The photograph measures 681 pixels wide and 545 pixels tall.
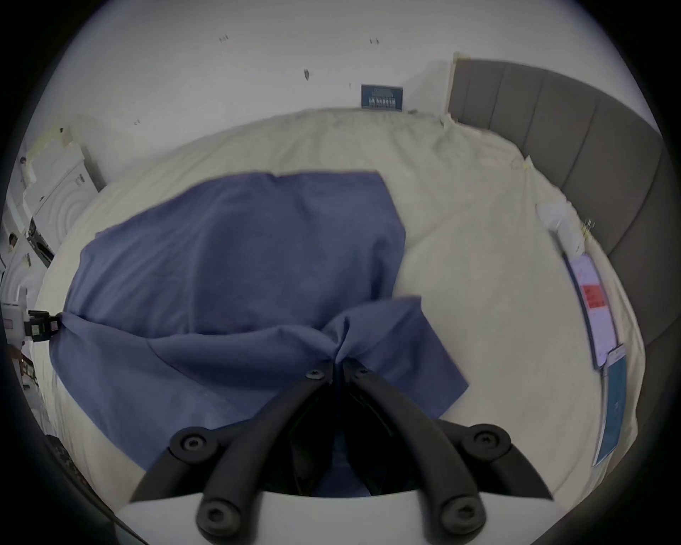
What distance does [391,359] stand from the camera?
0.11 metres

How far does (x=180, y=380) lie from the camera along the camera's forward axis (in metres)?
0.11

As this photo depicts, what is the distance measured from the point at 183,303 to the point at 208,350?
63mm

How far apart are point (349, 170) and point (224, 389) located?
0.28 metres

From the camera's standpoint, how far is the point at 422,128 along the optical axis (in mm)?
400

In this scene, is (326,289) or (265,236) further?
(265,236)

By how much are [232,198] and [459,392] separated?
0.890ft

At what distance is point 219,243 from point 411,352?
0.18m

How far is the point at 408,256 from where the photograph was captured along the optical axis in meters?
0.17

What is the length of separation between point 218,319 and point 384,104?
956 mm

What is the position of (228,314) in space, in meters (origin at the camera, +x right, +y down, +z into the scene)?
(-0.086, 0.031, 0.136)

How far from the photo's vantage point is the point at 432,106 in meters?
0.63

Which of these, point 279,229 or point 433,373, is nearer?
point 433,373

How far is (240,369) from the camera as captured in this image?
0.11 m

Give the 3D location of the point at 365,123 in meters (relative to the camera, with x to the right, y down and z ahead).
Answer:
(0.063, -0.389, 0.428)

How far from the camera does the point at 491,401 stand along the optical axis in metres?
0.10

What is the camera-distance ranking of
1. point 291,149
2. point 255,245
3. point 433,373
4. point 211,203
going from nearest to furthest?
point 433,373 → point 255,245 → point 211,203 → point 291,149

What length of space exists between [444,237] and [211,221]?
233 millimetres

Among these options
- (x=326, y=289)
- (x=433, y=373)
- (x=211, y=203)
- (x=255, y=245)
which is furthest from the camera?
(x=211, y=203)

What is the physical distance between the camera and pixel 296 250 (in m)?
0.17

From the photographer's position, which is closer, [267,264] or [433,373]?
[433,373]

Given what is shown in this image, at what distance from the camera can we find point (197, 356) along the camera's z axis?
0.11m

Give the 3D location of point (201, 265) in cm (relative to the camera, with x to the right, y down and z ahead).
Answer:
(-12.3, -0.6, 15.1)
